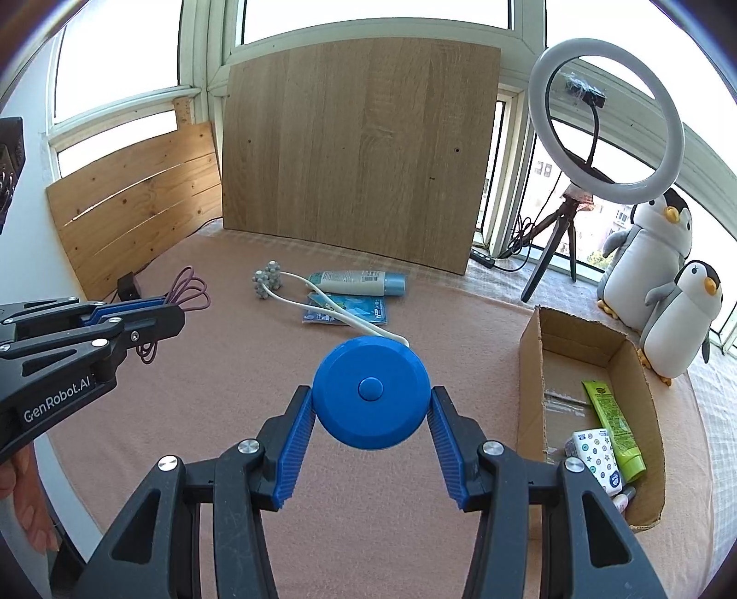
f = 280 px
**How far is the spot at <167, 139> to the spot at <432, 345>? [mm]**
701

**Which of the spot at <167, 139> and the spot at <160, 303> is the camera farther from?**
spot at <167, 139>

**Work out how far the spot at <558, 280> is from the spot at <332, 116>. [mm]**
533

**Under 800 mm from the camera, the spot at <432, 345>?**
Yes.

